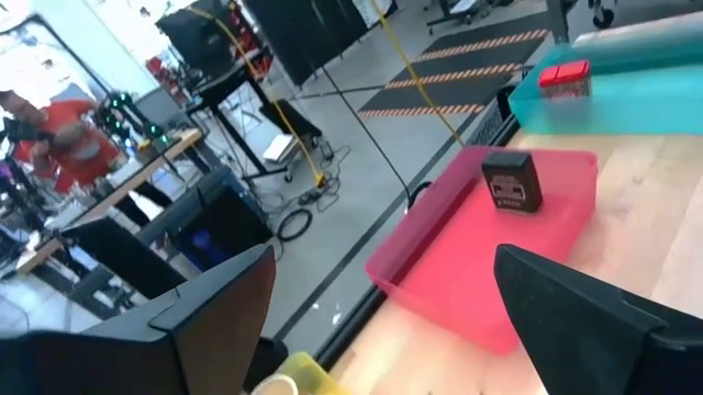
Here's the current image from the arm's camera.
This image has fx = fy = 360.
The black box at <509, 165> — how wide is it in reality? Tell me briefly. Roughly 0.061 m.
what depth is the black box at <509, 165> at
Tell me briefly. 0.434 m, roughly.
